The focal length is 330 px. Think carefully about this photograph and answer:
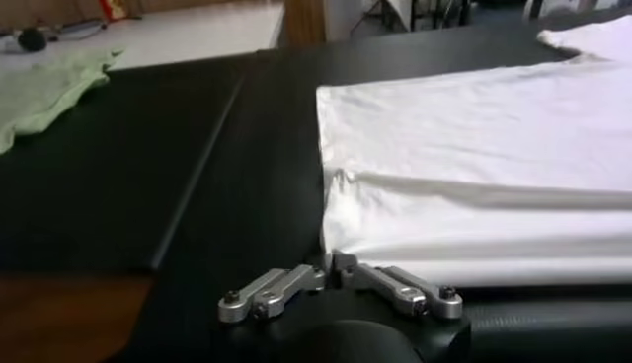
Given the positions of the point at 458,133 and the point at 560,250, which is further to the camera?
the point at 458,133

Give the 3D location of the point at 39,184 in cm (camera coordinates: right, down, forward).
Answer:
(-34.0, -0.2, 39.7)

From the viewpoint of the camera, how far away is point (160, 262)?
0.281 meters

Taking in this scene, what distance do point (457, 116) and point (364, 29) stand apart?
128.01 inches

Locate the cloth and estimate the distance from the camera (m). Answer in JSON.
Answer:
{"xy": [474, 168], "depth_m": 0.303}

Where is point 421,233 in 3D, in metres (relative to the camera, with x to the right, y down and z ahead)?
(0.087, 0.039, 0.269)

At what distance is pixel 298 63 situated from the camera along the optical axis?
583mm

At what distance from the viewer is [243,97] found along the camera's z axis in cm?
50.8

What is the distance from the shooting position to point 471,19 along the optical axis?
9.986 ft

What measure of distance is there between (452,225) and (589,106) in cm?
24.4

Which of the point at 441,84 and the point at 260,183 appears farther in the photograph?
the point at 441,84

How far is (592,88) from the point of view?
1.273 ft

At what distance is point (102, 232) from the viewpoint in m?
0.319

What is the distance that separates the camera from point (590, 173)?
28.8 centimetres

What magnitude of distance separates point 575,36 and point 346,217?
522 mm

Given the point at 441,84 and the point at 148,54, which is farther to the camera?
the point at 148,54

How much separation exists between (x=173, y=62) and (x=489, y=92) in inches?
23.67

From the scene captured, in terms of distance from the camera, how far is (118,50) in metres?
0.802
